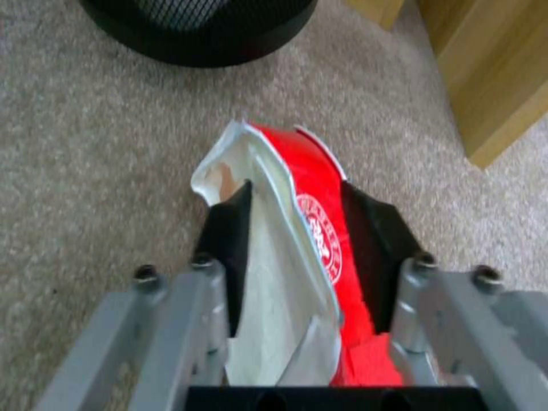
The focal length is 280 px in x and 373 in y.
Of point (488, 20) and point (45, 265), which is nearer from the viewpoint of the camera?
point (45, 265)

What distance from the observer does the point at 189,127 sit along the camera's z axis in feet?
0.651

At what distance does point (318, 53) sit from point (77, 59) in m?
0.220

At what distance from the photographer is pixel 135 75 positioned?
201 mm

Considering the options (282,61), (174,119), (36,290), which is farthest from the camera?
(282,61)

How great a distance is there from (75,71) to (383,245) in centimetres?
20.8

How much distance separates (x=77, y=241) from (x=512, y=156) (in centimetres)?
47.1

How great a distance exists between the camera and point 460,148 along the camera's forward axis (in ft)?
1.060

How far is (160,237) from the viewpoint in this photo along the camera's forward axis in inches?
6.18

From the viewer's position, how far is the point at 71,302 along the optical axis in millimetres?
129

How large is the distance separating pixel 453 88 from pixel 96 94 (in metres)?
0.403

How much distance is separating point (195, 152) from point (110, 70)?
0.076 m

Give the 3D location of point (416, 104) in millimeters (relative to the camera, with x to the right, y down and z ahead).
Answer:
(171, -89, 331)

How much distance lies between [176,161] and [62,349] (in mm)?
97

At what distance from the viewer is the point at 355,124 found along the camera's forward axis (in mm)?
269

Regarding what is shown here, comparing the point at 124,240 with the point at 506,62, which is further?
the point at 506,62

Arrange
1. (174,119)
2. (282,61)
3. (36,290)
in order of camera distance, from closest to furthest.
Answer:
(36,290) < (174,119) < (282,61)

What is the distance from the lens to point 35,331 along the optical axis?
0.395ft

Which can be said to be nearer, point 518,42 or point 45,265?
point 45,265

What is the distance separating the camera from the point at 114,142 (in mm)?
172

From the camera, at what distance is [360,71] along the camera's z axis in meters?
0.317

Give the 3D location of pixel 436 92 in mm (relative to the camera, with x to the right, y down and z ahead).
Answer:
(215, -111, 365)

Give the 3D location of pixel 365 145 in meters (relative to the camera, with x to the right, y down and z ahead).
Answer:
(0.085, -0.041, 0.261)
